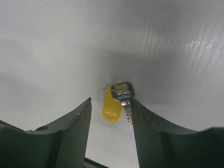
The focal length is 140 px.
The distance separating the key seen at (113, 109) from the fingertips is 0.012 m.
